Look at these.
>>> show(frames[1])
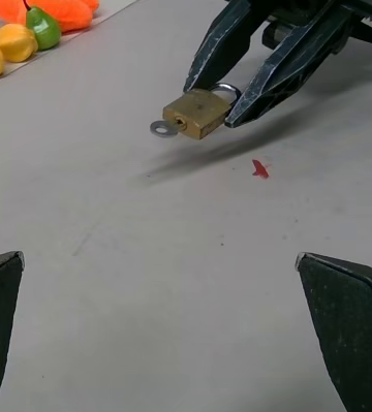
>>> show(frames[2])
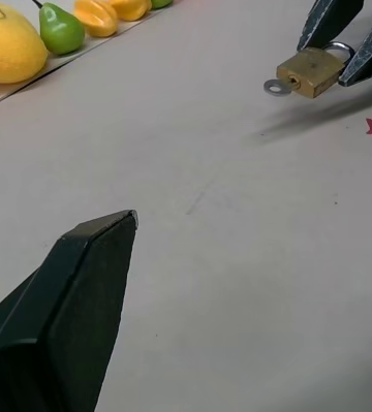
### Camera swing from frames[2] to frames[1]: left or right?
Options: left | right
right

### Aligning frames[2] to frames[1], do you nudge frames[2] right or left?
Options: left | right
left

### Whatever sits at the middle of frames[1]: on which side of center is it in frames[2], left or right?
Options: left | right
right

